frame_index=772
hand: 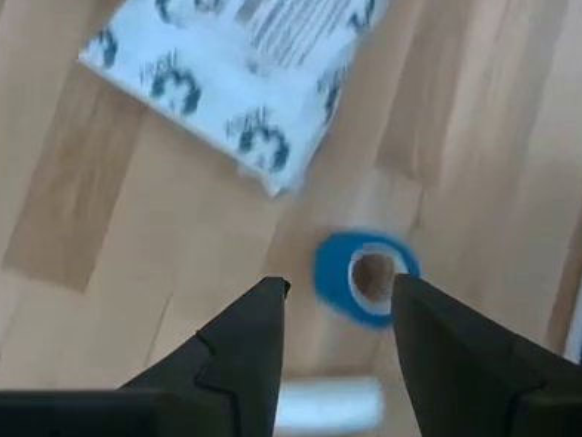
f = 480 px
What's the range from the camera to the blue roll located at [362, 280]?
Close to 232 mm.

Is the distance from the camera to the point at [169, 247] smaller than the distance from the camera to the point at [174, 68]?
no

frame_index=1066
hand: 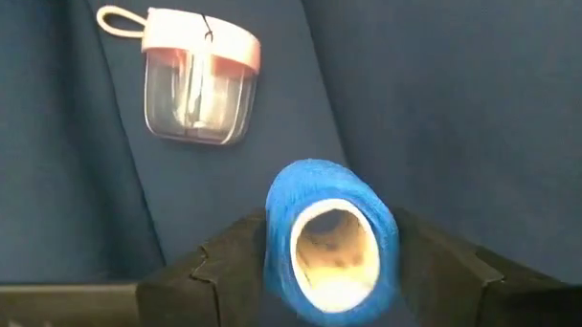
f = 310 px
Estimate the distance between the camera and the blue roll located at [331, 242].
I'd say 112 mm.

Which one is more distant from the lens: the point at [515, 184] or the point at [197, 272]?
the point at [515, 184]

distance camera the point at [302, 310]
Maybe 91 mm.

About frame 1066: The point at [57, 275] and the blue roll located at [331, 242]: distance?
About 174 mm apart.

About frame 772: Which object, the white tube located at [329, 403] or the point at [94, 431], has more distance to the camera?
The more distant is the white tube located at [329, 403].

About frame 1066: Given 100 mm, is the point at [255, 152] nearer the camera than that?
no

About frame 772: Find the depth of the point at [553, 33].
Approximately 290 mm.

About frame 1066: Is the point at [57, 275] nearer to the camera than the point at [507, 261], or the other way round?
I'd say the point at [507, 261].

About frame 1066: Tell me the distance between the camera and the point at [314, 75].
306 mm.

